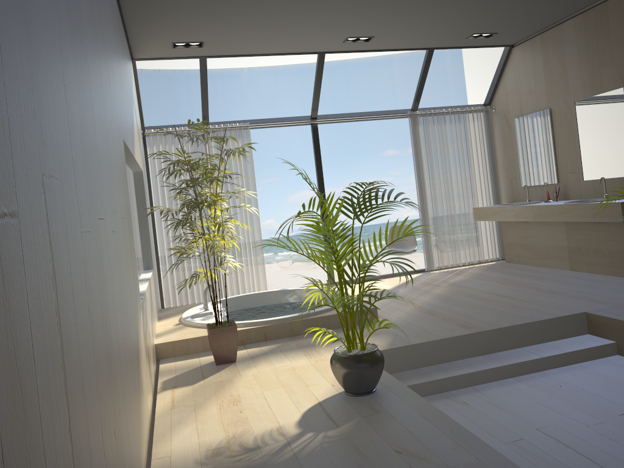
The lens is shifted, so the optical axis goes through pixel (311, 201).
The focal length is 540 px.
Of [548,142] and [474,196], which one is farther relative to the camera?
[474,196]

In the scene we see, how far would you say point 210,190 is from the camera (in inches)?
247

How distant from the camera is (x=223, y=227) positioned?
3.65 metres

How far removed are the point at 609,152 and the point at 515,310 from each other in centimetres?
219

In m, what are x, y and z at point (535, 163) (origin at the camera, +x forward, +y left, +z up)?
(6.53, -2.71, 0.46)

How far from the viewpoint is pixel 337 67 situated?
17286mm

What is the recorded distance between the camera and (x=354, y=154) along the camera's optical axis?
681 inches

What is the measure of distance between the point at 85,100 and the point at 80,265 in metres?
0.65

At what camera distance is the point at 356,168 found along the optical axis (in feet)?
56.7

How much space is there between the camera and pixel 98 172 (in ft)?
6.08

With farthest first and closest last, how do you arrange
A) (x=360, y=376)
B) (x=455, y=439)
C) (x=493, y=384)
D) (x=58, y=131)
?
(x=493, y=384), (x=360, y=376), (x=455, y=439), (x=58, y=131)

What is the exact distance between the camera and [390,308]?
200 inches

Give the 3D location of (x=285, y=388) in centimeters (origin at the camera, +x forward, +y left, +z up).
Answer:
(316, 16, -109)

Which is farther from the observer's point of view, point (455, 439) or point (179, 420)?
point (179, 420)

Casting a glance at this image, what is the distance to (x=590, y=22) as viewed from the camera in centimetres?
553

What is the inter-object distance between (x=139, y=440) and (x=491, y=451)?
1427 mm

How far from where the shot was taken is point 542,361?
3.72 meters

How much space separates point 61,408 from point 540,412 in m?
2.86

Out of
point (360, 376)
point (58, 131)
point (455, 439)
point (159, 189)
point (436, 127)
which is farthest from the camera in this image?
point (436, 127)

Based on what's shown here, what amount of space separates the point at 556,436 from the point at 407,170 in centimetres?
1477

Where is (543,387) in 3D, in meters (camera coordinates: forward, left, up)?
(3.42, -1.47, -1.18)

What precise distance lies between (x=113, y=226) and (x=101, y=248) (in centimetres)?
42

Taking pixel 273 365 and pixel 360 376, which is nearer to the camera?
pixel 360 376
